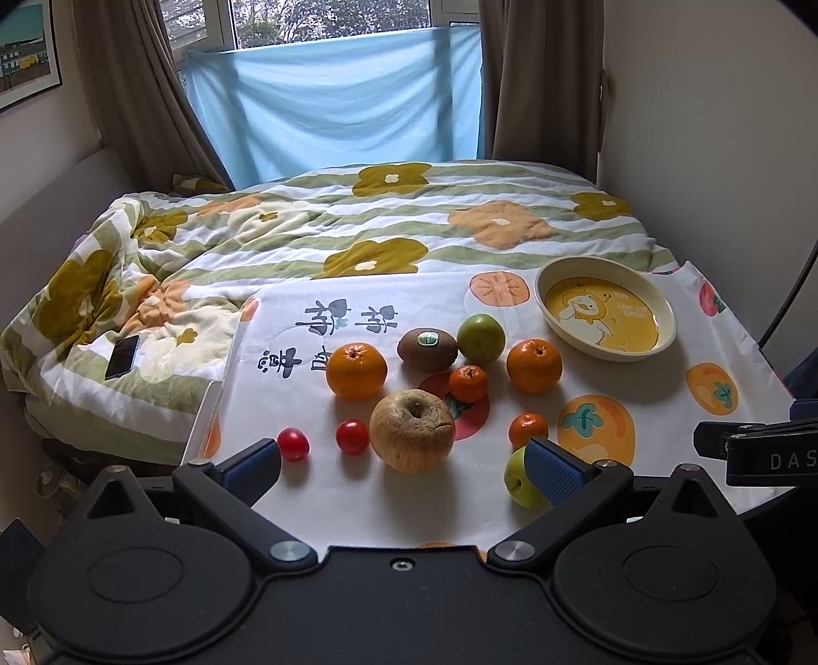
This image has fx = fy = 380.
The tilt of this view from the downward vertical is 47 deg.
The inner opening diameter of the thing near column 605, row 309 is 0.192 m.
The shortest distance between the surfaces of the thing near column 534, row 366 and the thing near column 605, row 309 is 0.032 m.
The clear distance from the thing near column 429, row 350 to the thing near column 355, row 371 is 0.030 m.
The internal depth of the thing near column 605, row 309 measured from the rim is 0.030 m.
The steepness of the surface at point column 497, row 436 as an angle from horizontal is 0 deg.
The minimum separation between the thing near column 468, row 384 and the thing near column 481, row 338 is 0.021 m.
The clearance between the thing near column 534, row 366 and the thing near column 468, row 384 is 0.023 m.
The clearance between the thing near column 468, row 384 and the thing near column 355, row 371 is 0.061 m.
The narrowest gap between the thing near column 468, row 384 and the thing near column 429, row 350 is 0.019 m.
